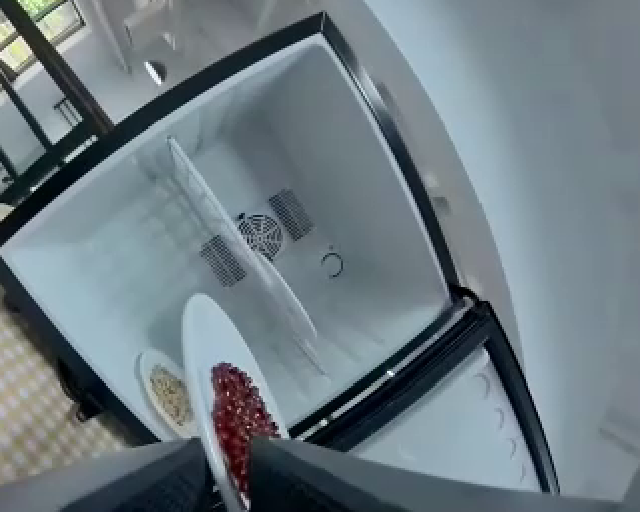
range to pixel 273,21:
313.5 cm
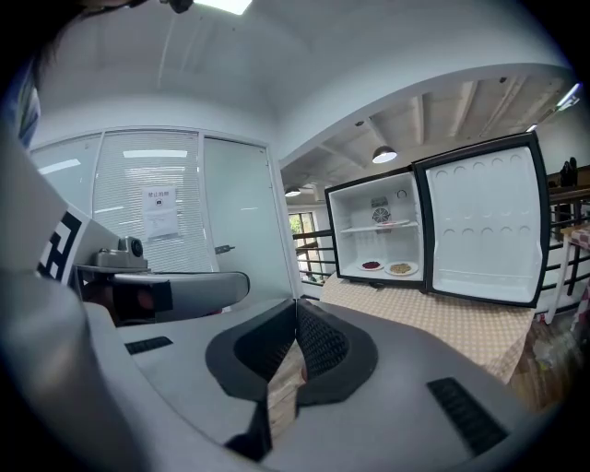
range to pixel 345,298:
55.1 cm
